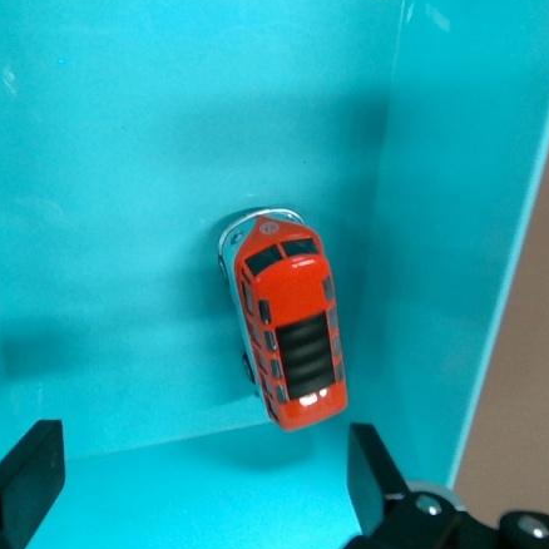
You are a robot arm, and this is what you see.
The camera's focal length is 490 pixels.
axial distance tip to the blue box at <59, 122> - 7.4 cm
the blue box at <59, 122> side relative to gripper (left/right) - left
